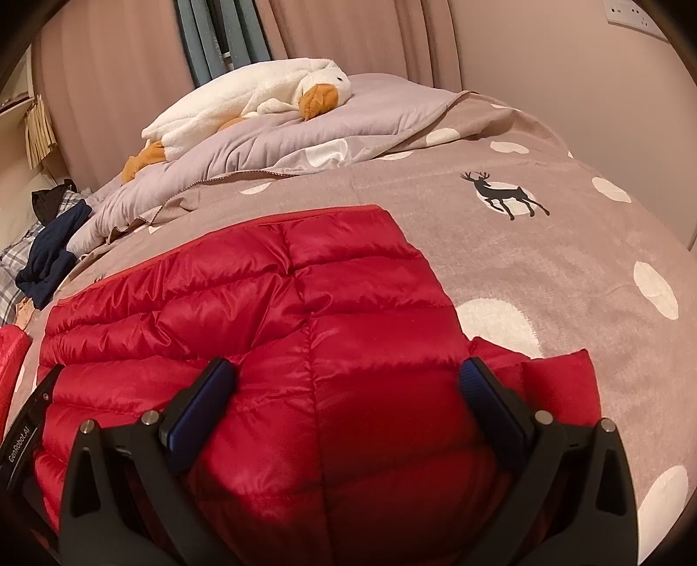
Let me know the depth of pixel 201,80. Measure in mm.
807 millimetres.
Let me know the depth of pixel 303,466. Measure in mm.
74 millimetres.
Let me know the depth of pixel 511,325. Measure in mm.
138 millimetres.
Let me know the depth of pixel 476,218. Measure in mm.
215 millimetres.
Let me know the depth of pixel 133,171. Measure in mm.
530 millimetres.
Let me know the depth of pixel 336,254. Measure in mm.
130 millimetres.
